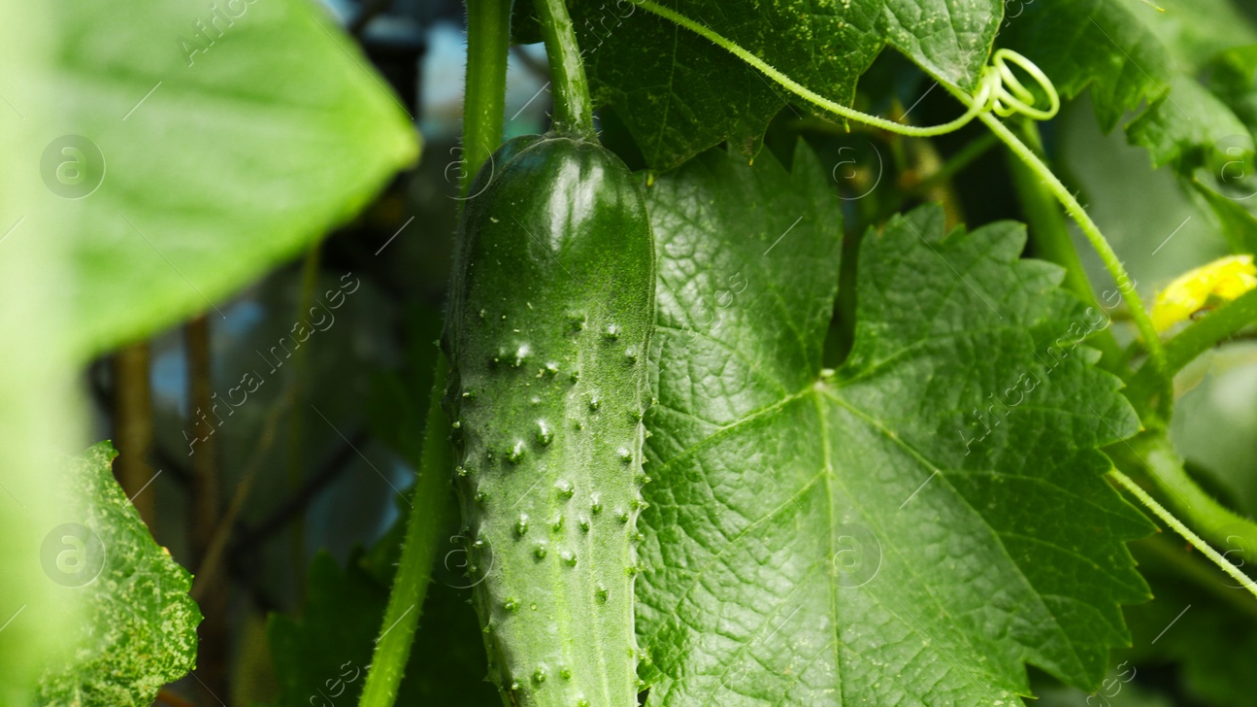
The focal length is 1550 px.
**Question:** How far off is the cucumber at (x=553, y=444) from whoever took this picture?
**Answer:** 22.9 cm.

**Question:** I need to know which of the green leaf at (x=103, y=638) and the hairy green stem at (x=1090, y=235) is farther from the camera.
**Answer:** The hairy green stem.

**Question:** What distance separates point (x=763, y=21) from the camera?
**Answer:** 25.7 cm.

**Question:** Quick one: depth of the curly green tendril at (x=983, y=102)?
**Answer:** 27.3 cm.

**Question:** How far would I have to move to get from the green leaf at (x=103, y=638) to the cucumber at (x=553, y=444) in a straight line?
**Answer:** 8.3 cm.

